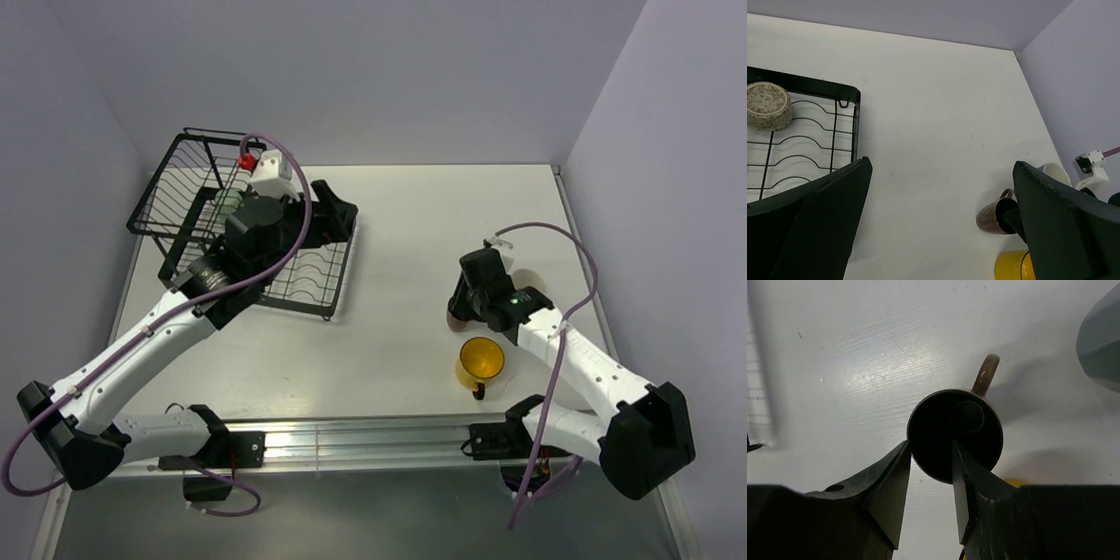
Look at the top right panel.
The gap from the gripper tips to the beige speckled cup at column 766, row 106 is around 36 centimetres.
